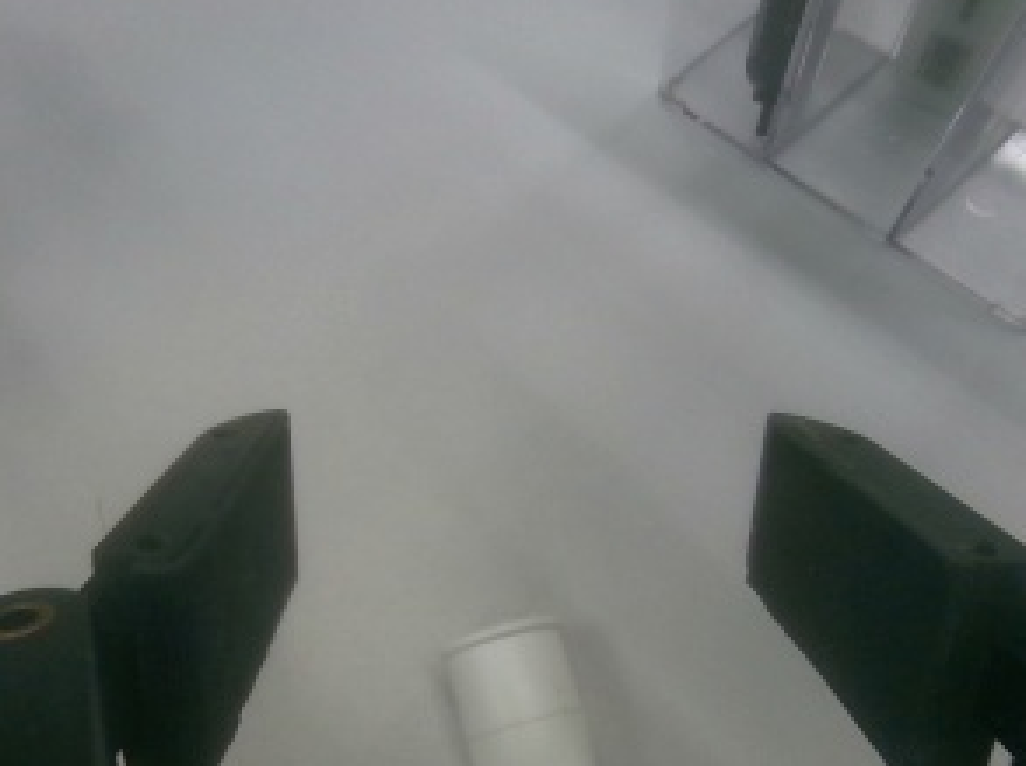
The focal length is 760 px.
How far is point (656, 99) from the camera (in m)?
0.239
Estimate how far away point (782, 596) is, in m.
0.091
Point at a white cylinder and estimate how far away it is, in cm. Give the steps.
Pixel: (513, 694)
Edge pixels: (467, 750), (582, 718)
Apparent span = √((582 - 467)² + (750 - 718)²) = 119 px
Physical span ≈ 2.4 cm
Depth = focal length × physical span / apparent span = 760 × 2.4 / 119 = 15.3 cm
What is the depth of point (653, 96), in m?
0.240
